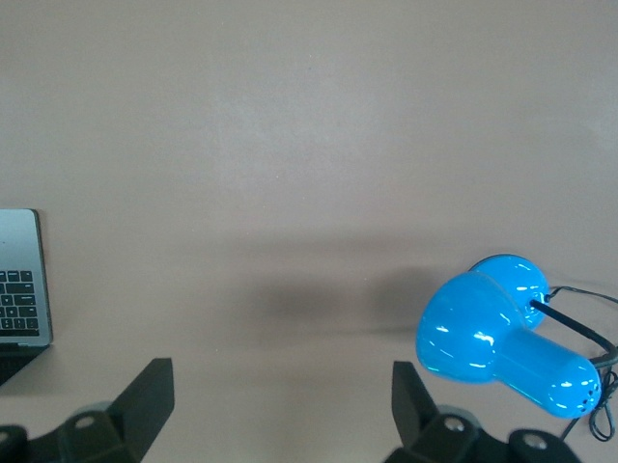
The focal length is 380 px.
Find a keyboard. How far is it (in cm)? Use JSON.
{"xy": [17, 301], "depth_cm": 55.5}
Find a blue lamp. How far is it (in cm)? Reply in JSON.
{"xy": [475, 338], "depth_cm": 32.9}
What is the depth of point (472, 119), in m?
0.534
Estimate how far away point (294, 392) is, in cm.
59.3
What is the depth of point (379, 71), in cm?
52.3
